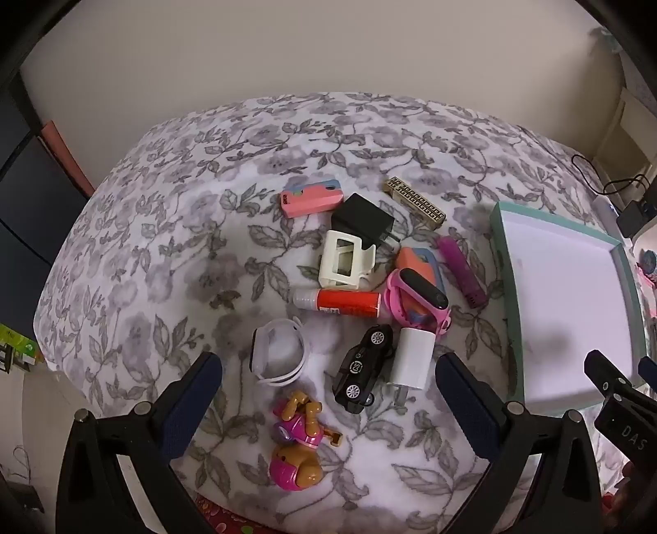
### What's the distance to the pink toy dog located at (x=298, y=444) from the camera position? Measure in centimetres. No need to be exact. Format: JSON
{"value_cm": 16}

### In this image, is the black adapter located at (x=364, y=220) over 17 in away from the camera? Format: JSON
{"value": false}

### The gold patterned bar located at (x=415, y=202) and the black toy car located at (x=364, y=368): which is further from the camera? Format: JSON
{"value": "gold patterned bar"}

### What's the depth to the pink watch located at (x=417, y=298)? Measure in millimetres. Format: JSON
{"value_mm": 182}

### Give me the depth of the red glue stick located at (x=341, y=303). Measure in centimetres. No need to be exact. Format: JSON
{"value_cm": 21}

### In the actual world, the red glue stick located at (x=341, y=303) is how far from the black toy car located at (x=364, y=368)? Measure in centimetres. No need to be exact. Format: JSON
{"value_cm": 6}

